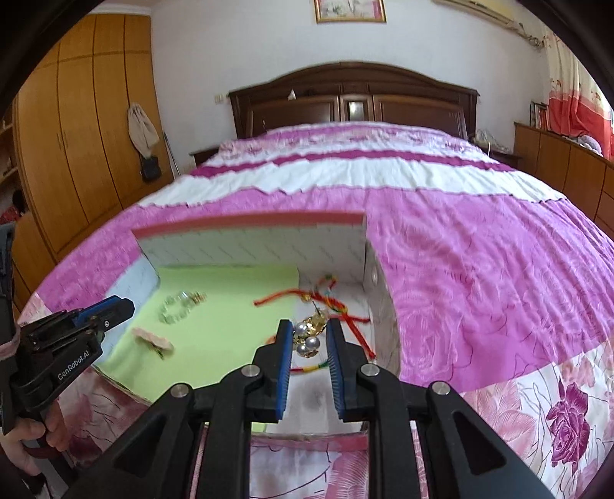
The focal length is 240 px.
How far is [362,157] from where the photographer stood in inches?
27.24

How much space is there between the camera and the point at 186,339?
0.658 feet

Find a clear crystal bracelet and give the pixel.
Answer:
[175, 311]

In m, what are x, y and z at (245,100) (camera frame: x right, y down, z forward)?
(-0.519, -1.385, 1.555)

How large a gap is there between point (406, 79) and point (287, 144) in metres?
1.142

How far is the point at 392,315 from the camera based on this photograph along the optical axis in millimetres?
146

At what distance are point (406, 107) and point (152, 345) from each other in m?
1.917

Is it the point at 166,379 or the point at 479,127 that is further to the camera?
the point at 479,127

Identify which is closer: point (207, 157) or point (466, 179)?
point (466, 179)

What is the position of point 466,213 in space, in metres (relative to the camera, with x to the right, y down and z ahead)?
(0.273, -0.092, 0.333)

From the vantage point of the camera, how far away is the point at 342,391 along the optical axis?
6.9 cm

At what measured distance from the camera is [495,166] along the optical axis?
66.6 cm

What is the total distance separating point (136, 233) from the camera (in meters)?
0.229

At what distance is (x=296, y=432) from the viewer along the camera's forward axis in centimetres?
12.9

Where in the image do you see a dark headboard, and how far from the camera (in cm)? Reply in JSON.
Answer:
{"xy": [353, 100], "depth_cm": 141.4}

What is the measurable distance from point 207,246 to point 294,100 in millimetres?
1775

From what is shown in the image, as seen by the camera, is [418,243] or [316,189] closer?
[418,243]

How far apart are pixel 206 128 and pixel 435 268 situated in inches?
90.29

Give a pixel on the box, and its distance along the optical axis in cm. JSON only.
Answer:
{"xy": [250, 246], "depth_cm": 22.4}

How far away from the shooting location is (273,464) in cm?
11.1

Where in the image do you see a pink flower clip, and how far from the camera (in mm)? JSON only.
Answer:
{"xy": [152, 338], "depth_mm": 192}
